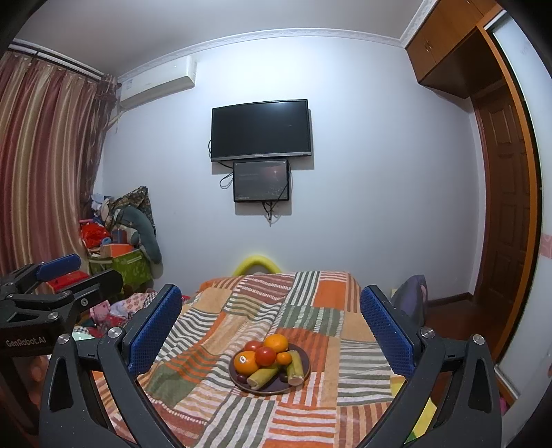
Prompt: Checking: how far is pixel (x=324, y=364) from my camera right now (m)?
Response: 0.42 metres

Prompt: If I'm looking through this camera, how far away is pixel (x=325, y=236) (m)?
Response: 1.50 metres

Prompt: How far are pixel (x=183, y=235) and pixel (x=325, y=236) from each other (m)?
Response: 1.12 metres

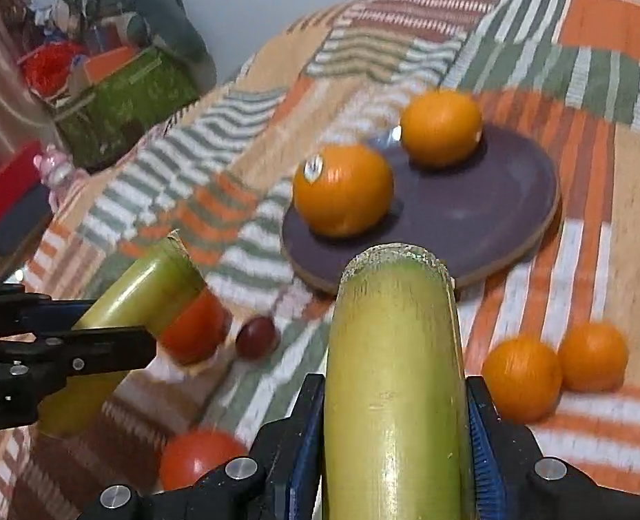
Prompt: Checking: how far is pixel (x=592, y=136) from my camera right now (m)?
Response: 0.31 metres

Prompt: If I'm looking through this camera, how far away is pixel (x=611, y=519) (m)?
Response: 0.05 metres

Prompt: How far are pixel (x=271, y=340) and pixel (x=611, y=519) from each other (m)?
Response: 0.20 metres

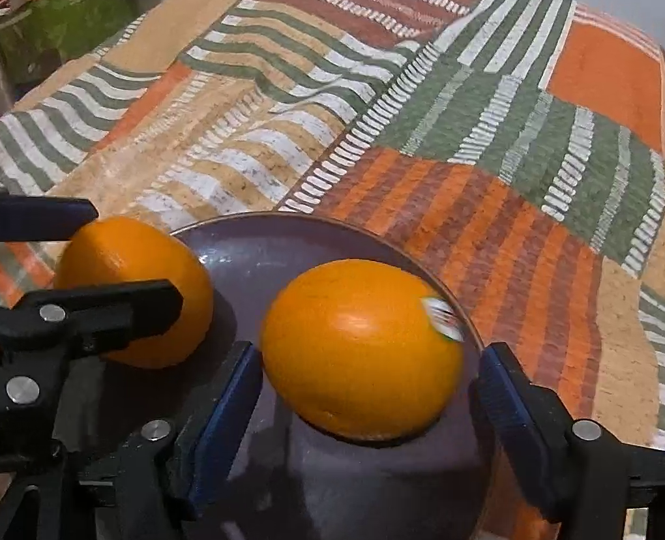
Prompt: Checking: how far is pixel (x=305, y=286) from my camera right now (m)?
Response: 0.12 metres

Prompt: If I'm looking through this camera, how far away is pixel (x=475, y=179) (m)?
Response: 0.21 metres

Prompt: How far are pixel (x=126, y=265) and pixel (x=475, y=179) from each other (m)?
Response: 0.18 metres

